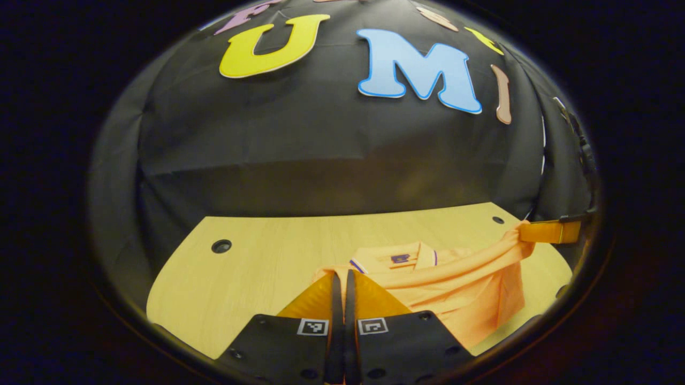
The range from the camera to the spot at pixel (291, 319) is 62 mm.
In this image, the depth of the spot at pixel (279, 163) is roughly 408 mm.
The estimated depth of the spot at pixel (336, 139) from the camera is 397 mm.
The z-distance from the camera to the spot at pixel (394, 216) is 488 mm.
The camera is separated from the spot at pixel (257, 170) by 409 mm.
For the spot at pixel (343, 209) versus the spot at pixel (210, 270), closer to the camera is the spot at pixel (210, 270).
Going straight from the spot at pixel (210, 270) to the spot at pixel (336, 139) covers 451 mm.
